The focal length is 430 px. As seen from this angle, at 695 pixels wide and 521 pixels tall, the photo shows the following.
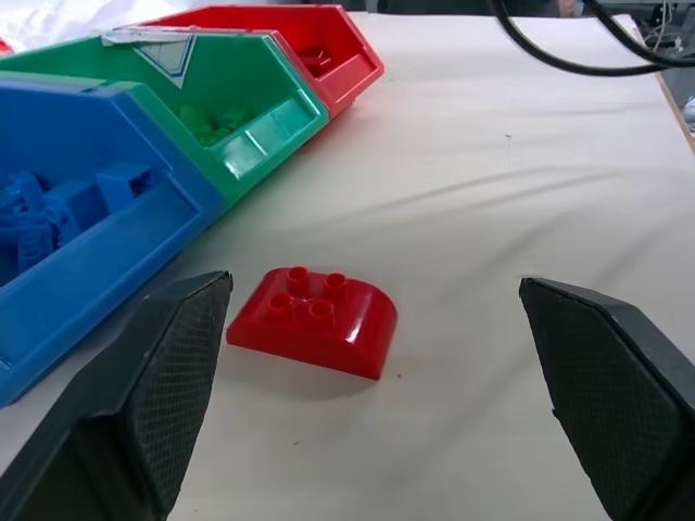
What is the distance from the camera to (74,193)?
19.4 cm

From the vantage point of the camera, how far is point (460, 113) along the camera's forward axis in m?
0.344

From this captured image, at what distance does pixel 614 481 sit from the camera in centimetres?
6.9

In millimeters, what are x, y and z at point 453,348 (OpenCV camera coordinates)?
(39, 32, 158)

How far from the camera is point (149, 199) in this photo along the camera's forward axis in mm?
171

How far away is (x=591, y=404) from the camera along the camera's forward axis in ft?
0.246

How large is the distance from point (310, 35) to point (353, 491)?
1.141 feet

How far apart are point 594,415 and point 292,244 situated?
0.162 meters

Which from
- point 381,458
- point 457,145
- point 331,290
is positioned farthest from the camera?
point 457,145

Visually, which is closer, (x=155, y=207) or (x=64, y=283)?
(x=64, y=283)

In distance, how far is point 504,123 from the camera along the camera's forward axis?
12.67 inches

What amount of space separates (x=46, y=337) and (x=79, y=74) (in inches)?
9.05

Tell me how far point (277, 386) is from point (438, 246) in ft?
0.339

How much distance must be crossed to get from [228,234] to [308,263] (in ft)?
0.170

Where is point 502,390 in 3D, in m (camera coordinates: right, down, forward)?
(0.052, 0.043, 0.142)

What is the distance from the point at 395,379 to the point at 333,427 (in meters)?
0.028

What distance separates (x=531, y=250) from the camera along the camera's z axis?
20.1cm

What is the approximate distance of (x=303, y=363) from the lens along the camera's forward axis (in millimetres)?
156

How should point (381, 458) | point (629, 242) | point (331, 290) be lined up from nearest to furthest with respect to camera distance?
1. point (381, 458)
2. point (331, 290)
3. point (629, 242)

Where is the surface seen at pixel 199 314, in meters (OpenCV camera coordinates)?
(-0.028, 0.010, 0.082)

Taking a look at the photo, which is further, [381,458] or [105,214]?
[105,214]

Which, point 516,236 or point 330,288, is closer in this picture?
point 330,288

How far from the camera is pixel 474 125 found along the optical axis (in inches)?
12.70
